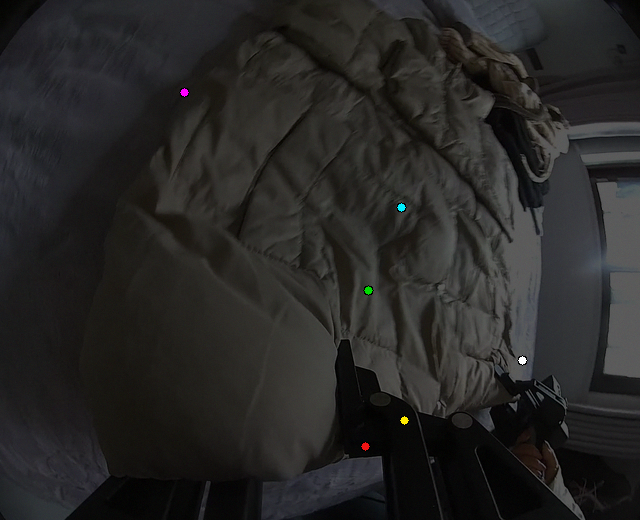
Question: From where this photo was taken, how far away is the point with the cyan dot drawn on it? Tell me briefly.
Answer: Maybe 20.7 cm.

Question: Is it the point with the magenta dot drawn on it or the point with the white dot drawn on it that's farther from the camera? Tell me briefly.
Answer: The point with the white dot drawn on it is more distant.

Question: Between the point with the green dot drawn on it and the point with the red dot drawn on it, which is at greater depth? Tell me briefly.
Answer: Farther: the point with the green dot drawn on it

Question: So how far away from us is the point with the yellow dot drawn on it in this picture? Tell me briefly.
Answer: About 6.1 cm.

